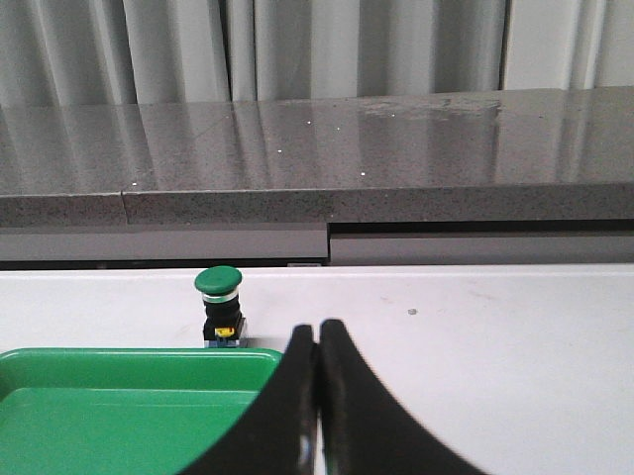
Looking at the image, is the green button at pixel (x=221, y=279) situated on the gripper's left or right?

left

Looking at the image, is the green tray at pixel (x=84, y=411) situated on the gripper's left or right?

left

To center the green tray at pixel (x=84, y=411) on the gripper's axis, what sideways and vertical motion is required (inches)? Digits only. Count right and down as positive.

-7.0, 7.5

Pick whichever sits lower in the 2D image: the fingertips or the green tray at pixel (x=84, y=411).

the green tray at pixel (x=84, y=411)

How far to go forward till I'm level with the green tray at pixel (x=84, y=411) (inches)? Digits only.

7.9

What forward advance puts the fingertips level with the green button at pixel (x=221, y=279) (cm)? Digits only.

25.7

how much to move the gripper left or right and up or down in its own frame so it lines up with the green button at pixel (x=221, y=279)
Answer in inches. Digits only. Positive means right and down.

-3.1, 4.3

